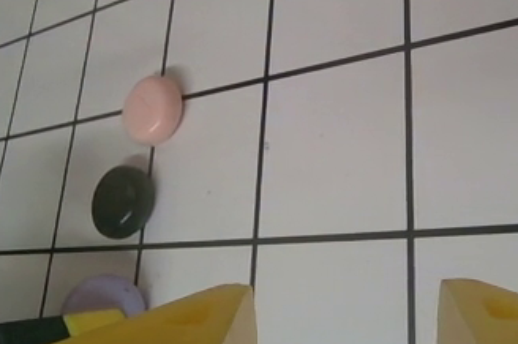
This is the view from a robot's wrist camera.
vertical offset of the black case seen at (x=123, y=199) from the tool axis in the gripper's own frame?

178 millimeters down

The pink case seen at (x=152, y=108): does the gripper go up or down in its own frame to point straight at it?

down

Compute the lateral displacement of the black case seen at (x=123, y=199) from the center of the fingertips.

140 millimeters left

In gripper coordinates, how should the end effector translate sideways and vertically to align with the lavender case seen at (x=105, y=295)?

153 millimeters left / 235 millimeters down

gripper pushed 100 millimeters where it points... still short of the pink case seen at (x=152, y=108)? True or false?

true

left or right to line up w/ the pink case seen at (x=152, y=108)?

left

